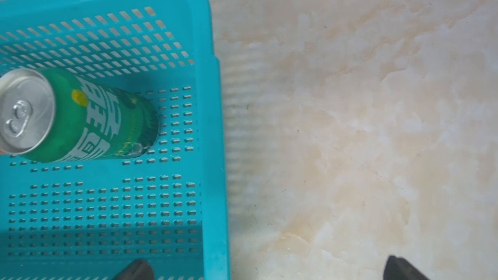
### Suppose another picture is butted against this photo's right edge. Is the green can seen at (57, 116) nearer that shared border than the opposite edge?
No.

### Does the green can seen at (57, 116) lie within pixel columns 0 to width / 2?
Yes.

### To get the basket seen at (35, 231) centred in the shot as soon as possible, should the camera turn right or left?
Left.

